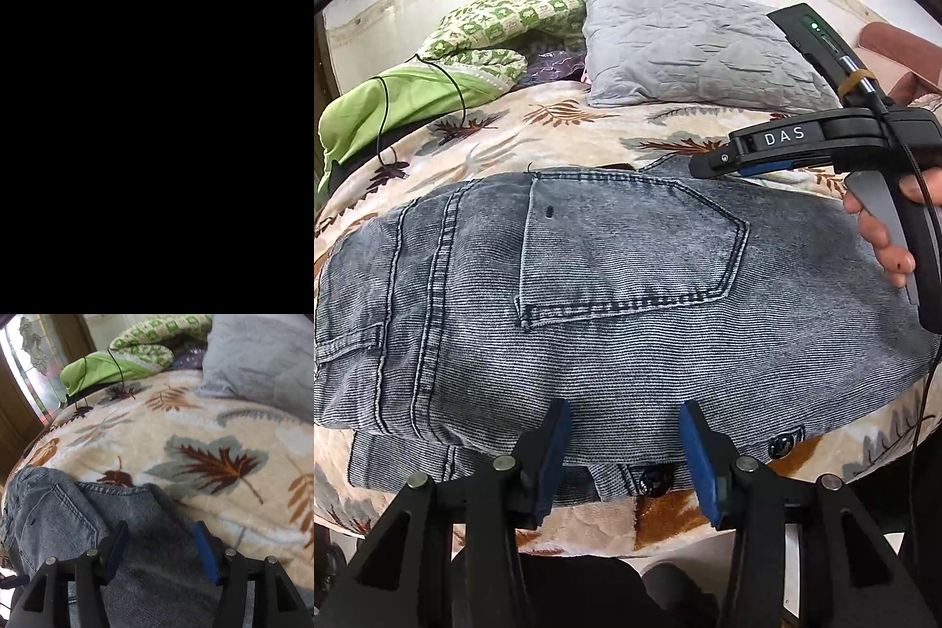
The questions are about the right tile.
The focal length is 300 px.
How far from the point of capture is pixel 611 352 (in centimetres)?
12.1

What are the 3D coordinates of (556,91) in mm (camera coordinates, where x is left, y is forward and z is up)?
(136, 451, 443)

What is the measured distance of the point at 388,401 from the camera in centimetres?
8.9

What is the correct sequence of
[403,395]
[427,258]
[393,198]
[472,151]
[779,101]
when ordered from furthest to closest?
[779,101] → [472,151] → [393,198] → [427,258] → [403,395]

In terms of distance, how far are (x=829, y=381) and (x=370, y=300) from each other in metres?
0.240

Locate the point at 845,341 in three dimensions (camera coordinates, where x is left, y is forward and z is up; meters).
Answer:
(-0.132, 0.145, -0.014)

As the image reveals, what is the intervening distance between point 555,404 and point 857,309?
0.193m

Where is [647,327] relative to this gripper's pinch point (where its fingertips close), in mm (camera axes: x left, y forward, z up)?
(-11, 1, 37)

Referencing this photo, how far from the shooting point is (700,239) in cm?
16.3

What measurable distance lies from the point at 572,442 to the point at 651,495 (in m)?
0.042

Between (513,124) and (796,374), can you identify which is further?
(513,124)

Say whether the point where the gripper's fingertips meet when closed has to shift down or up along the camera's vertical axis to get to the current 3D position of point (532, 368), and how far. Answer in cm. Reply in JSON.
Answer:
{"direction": "up", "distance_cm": 2.2}

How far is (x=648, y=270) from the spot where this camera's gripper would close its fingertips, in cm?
6.7

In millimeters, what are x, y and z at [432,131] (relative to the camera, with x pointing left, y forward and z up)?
(319, 343, 309)

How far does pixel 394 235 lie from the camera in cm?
12.5

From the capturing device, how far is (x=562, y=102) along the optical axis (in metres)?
0.419

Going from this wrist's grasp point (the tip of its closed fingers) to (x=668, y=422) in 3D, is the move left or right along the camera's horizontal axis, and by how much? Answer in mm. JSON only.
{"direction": "right", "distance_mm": 19}

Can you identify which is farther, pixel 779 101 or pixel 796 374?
pixel 779 101

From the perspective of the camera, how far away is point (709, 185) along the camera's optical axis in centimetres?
19.3

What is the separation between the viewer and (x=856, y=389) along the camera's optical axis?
0.424 ft

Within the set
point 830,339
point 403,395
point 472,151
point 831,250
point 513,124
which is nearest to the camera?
point 403,395

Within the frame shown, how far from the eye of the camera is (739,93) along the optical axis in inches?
16.15

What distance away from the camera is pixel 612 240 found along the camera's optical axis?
14.7 centimetres

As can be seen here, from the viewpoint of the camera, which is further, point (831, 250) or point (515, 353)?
point (831, 250)

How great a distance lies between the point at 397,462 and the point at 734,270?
204mm

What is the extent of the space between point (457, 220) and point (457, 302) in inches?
2.08

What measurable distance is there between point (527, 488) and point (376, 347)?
98mm
